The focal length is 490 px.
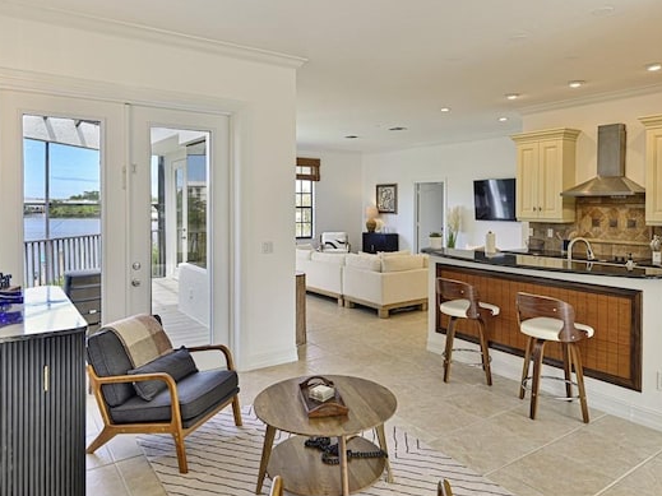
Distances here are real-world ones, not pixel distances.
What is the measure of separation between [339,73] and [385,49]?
85 cm

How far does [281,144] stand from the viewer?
15.3ft

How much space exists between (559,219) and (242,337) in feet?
14.3

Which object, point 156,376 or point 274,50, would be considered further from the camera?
point 274,50

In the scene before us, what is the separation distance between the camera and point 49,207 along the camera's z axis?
3.76m

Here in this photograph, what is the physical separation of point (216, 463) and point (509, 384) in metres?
2.57

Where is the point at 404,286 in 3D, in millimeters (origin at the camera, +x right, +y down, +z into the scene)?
(1043, 538, 6896)

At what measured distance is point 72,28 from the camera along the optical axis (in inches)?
144

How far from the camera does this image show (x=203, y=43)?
408 centimetres

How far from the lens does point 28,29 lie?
139 inches

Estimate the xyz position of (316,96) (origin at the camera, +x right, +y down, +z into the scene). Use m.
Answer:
(-0.17, -1.87, 6.05)

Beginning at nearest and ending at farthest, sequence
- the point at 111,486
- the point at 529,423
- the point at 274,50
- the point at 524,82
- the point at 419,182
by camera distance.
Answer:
the point at 111,486
the point at 529,423
the point at 274,50
the point at 524,82
the point at 419,182

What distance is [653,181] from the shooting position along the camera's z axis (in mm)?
5304

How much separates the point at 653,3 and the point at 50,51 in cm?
423

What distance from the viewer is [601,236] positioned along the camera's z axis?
6.22 m

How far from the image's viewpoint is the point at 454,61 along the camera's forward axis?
4581 mm

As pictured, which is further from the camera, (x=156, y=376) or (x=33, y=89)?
(x=33, y=89)

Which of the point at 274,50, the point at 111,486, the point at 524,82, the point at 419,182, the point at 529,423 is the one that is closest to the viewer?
the point at 111,486

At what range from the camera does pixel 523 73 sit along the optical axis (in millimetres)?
4969

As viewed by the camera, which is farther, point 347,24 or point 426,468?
point 347,24

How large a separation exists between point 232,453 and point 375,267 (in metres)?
4.10

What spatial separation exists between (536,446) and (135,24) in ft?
13.3

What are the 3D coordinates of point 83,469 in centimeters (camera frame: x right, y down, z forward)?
(-105, 94, 211)
